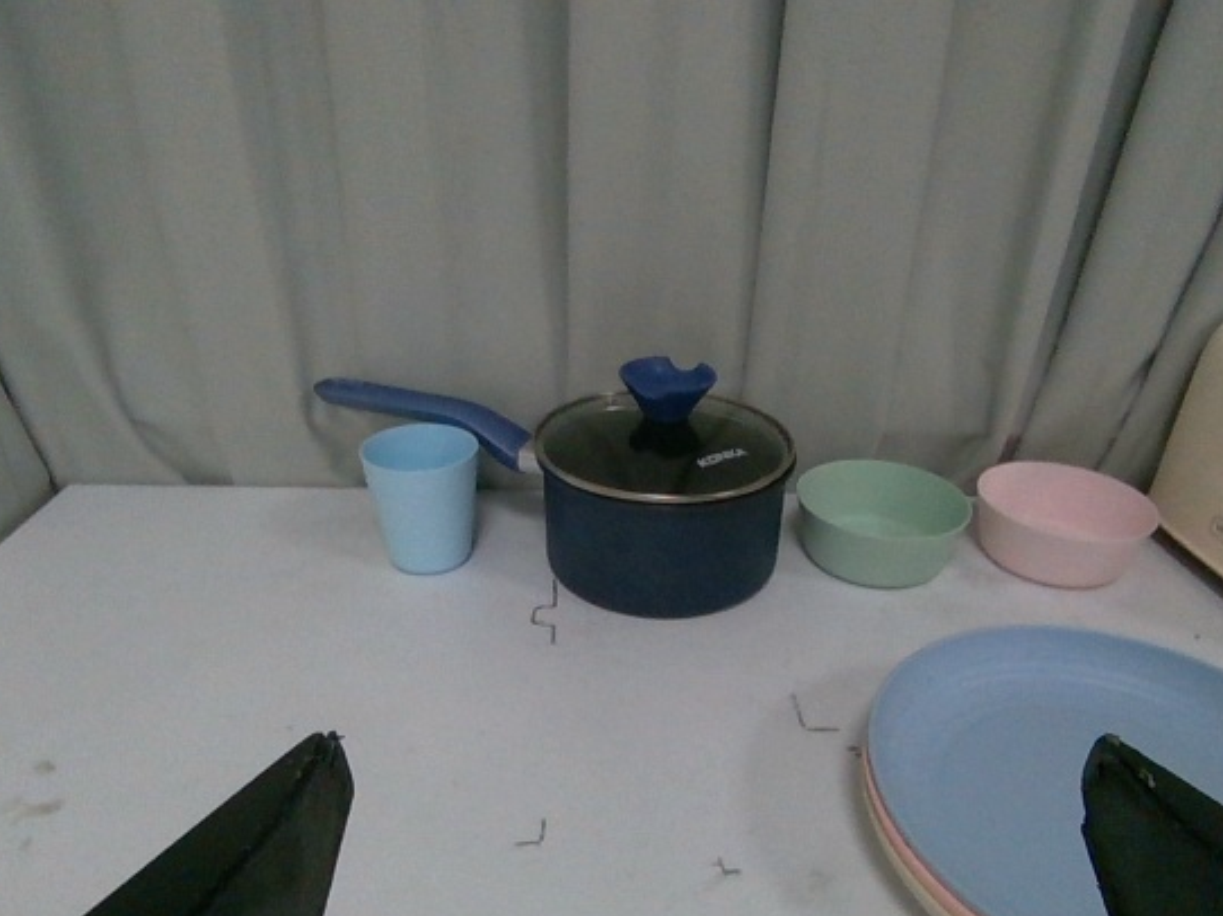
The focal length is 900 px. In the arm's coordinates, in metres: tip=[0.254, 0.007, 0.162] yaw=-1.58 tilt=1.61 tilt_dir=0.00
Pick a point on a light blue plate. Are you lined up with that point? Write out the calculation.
Light blue plate: pixel (989, 718)
Going straight down, the gripper lands: below the picture
Gap right in the picture: about 0.196 m
Gap up in the picture: about 0.300 m
Picture right, in the arm's axes = (cos(yaw), sin(yaw)) = (cos(-1.58), sin(-1.58)) = (-0.009, -1.000)
Picture up, in the arm's axes = (-sin(yaw), cos(yaw)) = (1.000, -0.009)
Move = gap right * picture right + gap up * picture up = 0.196 * (-0.009, -1.000) + 0.300 * (1.000, -0.009) = (0.298, -0.199) m
Target = tip + move = (0.254, 0.007) + (0.298, -0.199) = (0.552, -0.192) m
Distance to move = sqrt(0.298^2 + (-0.199)^2) = 0.358 m
Lined up (within 0.02 m)? 0.358 >= 0.02, so no
